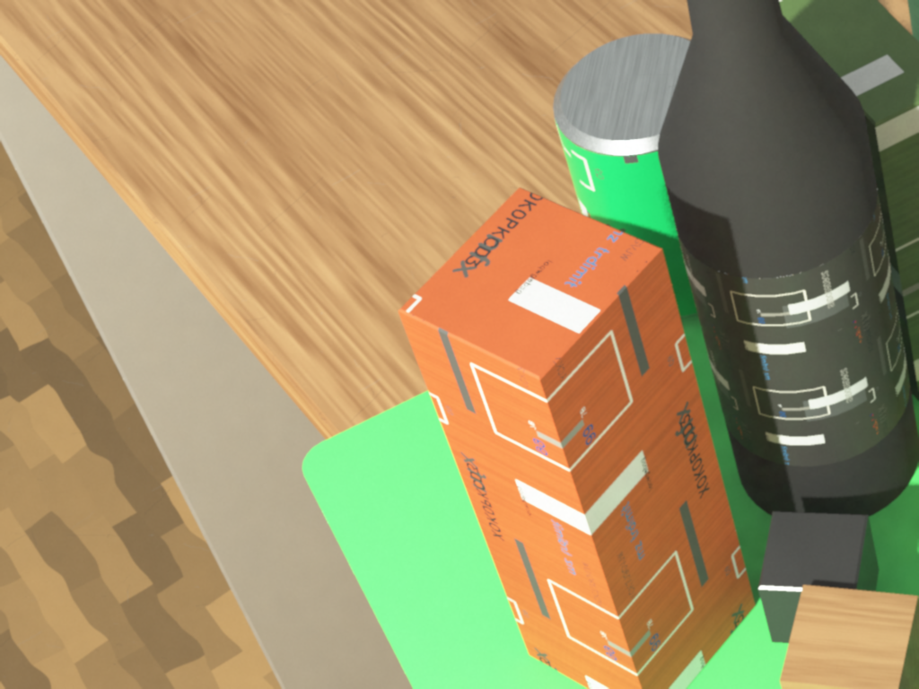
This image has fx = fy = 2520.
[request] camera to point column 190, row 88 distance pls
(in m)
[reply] About 1.313 m
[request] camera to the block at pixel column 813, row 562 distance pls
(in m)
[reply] About 0.967 m
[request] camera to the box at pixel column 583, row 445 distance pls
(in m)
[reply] About 0.865 m
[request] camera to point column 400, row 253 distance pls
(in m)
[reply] About 1.193 m
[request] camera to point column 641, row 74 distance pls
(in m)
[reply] About 1.067 m
